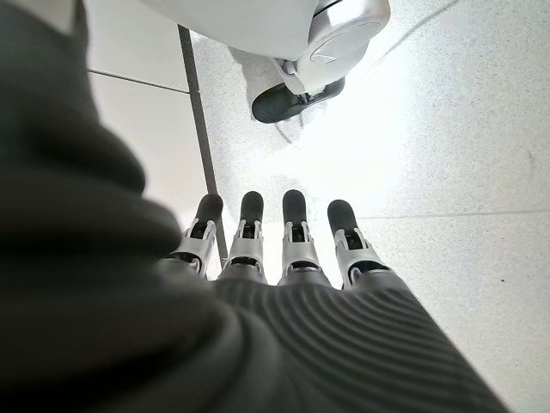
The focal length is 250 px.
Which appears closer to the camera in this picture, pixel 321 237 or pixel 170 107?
pixel 170 107

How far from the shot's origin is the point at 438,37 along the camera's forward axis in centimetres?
43.9

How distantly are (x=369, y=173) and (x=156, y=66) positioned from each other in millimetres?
427

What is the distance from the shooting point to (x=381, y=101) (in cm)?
48.4

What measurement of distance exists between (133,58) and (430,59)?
0.49m

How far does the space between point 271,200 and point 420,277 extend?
14.35 inches

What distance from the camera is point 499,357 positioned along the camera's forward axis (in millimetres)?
561

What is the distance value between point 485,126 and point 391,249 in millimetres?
281

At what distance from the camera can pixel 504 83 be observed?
0.44 metres

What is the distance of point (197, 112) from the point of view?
0.51m

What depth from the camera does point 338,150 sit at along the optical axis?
1.700ft

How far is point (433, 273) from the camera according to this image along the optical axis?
1.802 ft

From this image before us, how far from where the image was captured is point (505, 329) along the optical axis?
0.54 meters

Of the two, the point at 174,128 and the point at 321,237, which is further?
the point at 321,237

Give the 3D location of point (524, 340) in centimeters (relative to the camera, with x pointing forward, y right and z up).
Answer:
(54.0, 59.5, -29.3)

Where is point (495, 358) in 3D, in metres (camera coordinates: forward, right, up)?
(0.564, 0.549, -0.344)

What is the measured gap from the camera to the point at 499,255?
513 mm

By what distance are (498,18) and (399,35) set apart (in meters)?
0.16

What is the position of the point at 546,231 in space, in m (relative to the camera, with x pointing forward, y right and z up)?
(0.481, 0.568, -0.049)

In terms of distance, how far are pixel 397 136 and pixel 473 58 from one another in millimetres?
169
